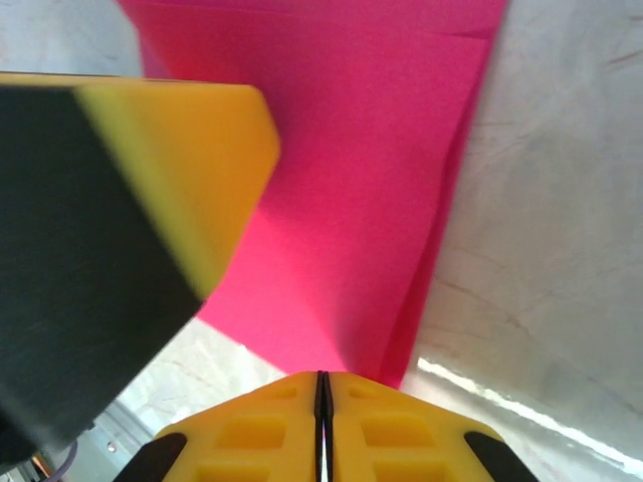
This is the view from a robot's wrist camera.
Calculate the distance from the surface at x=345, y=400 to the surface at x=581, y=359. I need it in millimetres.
I get 44 mm.

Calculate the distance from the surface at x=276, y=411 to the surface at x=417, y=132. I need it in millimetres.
I get 57 mm.

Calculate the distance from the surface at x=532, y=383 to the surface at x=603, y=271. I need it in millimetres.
I get 28 mm.

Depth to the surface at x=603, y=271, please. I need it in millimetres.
63 mm from the camera.

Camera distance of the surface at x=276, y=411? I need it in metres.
0.070 m.

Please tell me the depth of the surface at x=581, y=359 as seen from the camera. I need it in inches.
Somewhere near 2.8 in.

